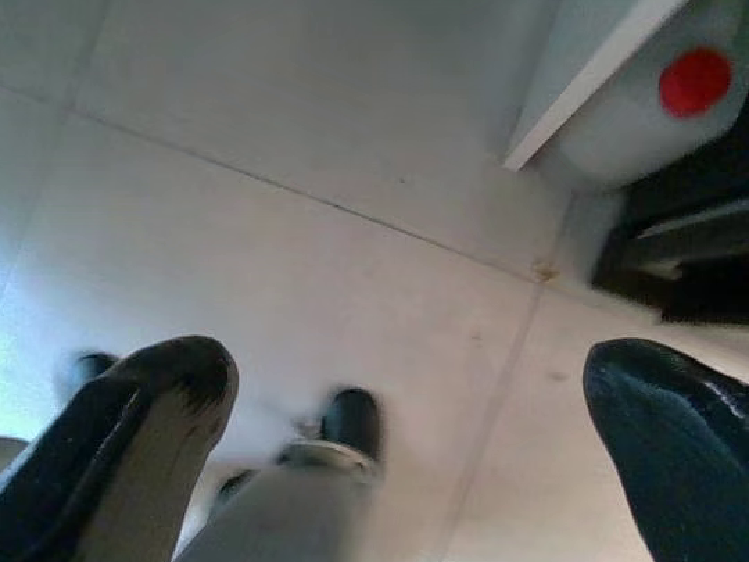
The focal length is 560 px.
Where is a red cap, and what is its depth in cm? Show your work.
Location: (696, 79)
Endpoints: (675, 60), (713, 104)
Span in pixels = √((713 - 675)² + (104 - 60)²) = 58 px
True span ≈ 4.2 cm
Distance = focal length · true span / span in pixels = 560 · 4.2 / 58 = 40.6 cm
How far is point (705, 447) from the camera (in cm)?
7.0
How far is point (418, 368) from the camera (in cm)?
64.1
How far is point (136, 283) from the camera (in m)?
0.661
